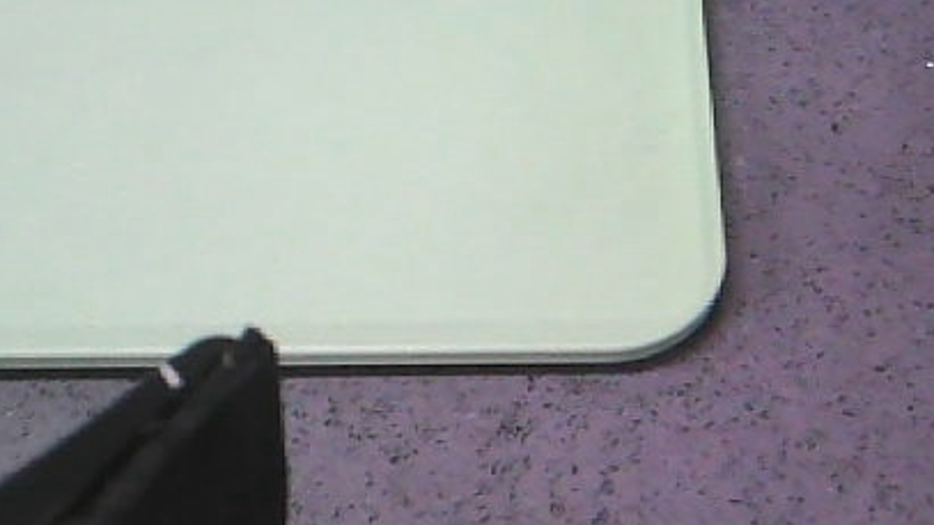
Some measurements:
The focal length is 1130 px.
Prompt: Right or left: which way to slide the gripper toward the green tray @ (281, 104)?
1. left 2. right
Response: 1

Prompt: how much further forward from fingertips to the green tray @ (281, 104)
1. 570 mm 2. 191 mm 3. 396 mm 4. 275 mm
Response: 4

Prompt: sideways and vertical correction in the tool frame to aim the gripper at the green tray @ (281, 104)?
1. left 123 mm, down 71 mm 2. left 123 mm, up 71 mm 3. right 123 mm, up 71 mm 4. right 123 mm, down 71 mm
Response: 1

